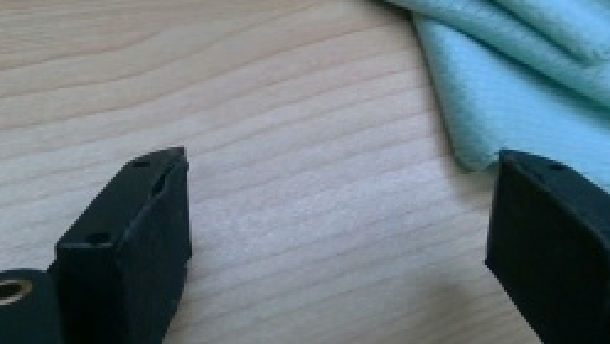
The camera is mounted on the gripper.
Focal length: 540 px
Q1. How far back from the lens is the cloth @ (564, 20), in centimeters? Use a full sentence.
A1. The distance from the camera to the cloth @ (564, 20) is 13.3 cm.

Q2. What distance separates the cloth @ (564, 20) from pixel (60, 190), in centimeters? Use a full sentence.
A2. A string stretched from the cloth @ (564, 20) to pixel (60, 190) would measure 12.5 cm.

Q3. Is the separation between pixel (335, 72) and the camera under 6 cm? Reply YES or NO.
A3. NO.

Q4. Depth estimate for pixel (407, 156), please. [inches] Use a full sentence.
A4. The range from the camera to pixel (407, 156) is 5.0 in.

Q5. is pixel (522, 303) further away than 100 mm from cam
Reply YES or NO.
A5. NO.

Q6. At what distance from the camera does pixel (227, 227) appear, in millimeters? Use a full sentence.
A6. Seen from the camera, pixel (227, 227) lies at a depth of 112 mm.

